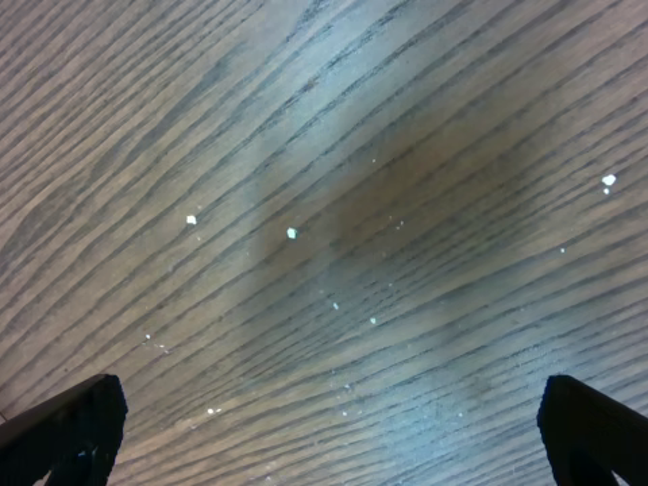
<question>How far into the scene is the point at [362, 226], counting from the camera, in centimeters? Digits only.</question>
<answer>17.3</answer>
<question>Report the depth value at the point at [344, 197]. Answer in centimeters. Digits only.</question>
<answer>17.1</answer>
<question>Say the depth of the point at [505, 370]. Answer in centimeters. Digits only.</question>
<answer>18.2</answer>
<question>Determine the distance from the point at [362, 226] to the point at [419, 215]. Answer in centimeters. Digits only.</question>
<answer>2.2</answer>
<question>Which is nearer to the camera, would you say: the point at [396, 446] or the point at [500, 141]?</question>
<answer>point at [500, 141]</answer>
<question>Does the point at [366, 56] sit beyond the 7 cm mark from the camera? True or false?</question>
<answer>True</answer>
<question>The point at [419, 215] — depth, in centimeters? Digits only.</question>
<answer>16.9</answer>
